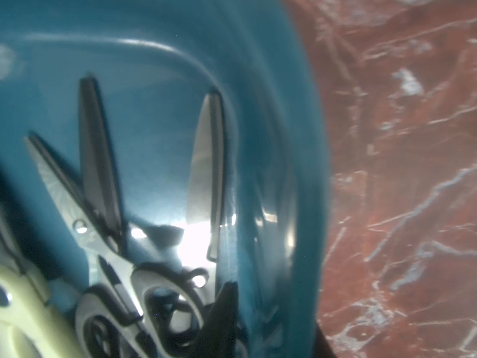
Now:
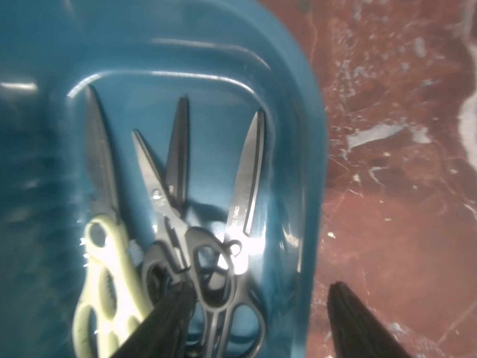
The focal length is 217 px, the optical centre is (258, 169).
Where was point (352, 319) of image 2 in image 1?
on the gripper
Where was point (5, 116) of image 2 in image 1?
out of view
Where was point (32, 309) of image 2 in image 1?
out of view
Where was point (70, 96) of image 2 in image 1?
out of view
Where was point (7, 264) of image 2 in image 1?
out of view
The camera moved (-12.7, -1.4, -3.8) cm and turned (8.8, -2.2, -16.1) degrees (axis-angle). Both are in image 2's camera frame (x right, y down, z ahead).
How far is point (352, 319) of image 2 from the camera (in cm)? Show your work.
In image 1: it moves with the camera, so can't triangulate
Estimated depth ≈ 7.3 cm
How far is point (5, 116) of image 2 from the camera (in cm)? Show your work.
In image 1: out of view, so can't triangulate
Estimated depth ≈ 11.0 cm
